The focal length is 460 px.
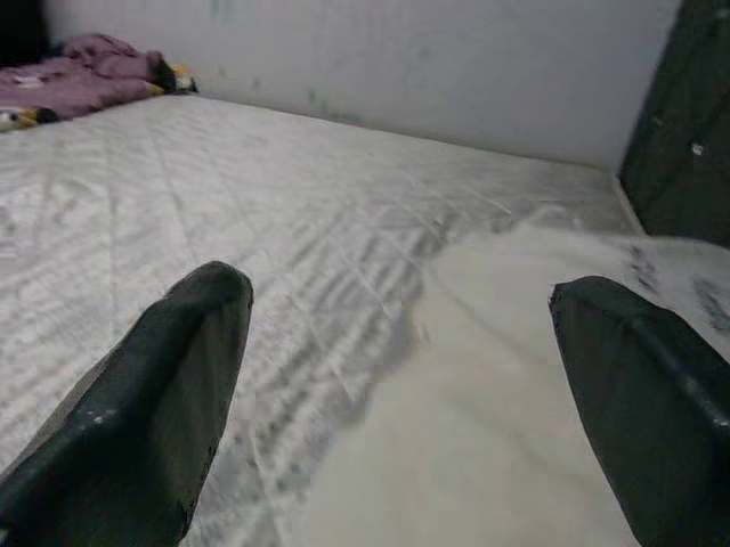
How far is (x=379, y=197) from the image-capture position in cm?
85.5

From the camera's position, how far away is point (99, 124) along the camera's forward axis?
3.608 ft

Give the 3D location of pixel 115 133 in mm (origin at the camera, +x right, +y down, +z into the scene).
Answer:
(-562, -303, 1046)

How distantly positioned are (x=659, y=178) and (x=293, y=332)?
0.72m

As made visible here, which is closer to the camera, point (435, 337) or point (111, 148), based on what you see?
point (435, 337)

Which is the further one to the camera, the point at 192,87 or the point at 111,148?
the point at 192,87

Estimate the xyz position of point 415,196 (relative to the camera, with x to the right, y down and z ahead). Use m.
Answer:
(0.095, -0.135, 0.877)

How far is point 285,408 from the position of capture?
1.353 feet

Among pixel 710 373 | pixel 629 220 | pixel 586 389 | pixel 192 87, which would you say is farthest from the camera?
pixel 192 87

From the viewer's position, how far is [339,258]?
0.65 metres

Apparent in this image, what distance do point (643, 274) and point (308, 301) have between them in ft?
1.14

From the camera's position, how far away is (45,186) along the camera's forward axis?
30.22 inches

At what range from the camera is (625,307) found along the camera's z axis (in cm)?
8.1

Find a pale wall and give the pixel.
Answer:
[400, 58]

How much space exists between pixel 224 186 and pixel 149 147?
0.28 meters

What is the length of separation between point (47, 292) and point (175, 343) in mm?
560

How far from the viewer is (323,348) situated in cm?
48.6

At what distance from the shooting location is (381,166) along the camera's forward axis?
39.83 inches
